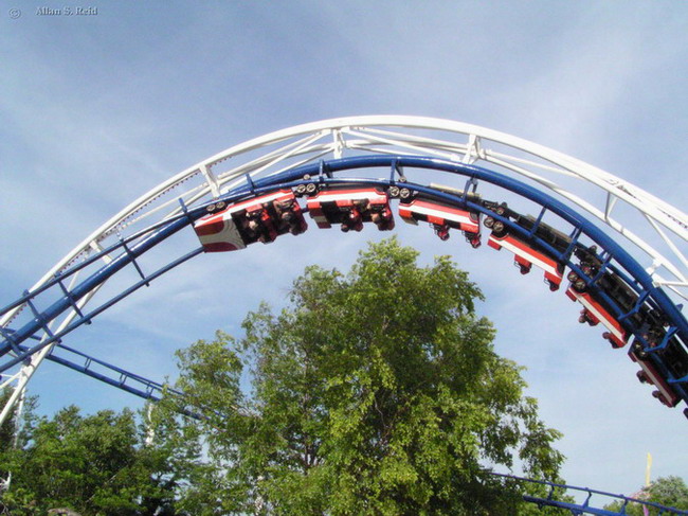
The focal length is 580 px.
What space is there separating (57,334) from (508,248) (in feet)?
34.0

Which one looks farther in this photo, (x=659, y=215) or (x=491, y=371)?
(x=491, y=371)

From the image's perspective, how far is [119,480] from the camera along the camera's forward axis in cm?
2727

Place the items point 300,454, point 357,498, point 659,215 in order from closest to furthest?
point 659,215
point 357,498
point 300,454

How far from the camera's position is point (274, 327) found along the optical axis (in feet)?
69.9

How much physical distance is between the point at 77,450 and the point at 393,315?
55.5ft

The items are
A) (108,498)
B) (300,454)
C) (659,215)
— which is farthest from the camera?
(108,498)

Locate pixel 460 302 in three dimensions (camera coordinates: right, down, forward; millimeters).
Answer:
(3955, 1503, 19641)

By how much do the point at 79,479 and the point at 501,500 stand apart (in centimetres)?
1855

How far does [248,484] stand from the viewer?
61.3 ft

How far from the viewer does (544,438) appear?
1977 centimetres

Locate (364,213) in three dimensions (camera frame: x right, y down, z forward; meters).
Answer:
(0.42, -0.90, 11.74)

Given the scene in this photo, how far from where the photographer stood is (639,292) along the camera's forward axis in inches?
410

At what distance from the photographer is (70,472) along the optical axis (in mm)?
24922

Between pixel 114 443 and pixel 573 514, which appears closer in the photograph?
pixel 573 514

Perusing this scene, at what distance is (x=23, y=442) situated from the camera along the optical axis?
30.8m

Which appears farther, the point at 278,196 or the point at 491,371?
the point at 491,371

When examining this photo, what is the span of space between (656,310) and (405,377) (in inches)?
361

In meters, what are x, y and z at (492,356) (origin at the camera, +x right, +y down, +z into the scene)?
(5.03, 3.33, 19.64)

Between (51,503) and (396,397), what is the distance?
14900 mm

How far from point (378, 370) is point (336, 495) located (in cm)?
372

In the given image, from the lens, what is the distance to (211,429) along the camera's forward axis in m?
19.6

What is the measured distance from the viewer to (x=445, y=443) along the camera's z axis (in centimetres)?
1662
